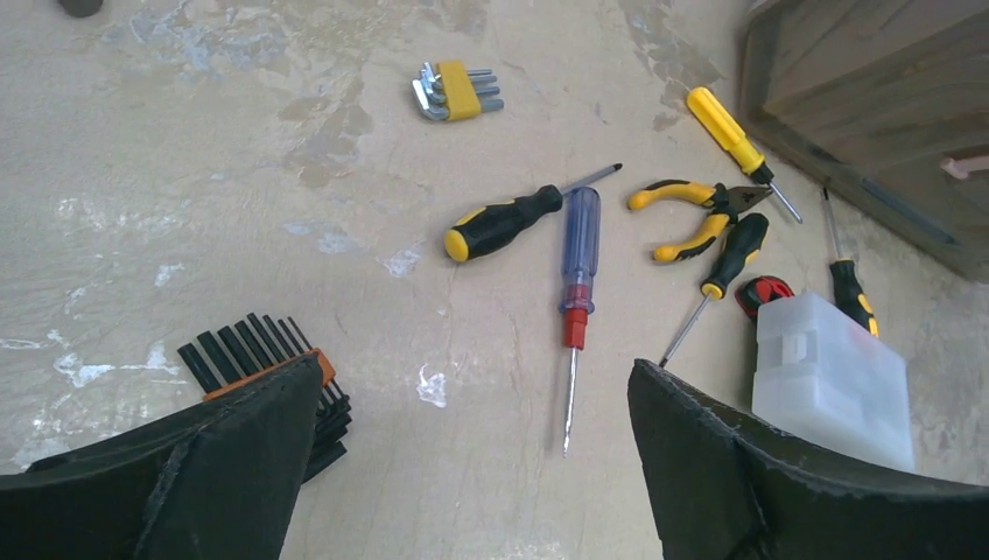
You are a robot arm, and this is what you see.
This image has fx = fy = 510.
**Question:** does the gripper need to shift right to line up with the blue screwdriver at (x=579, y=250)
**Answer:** Yes.

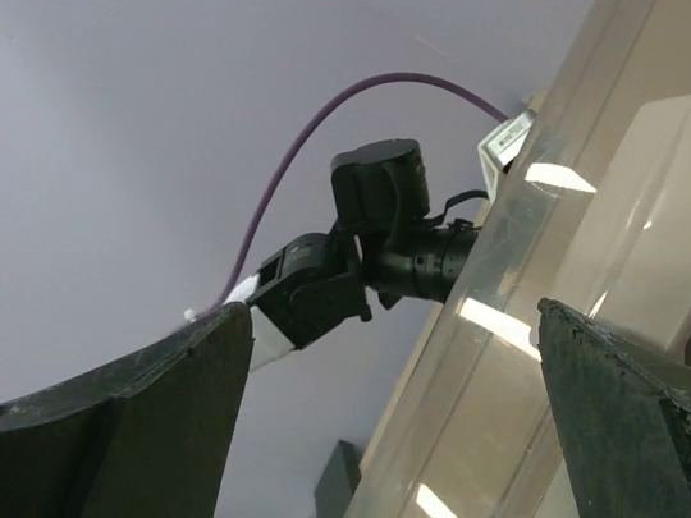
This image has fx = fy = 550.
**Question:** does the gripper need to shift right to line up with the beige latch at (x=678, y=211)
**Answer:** Yes.

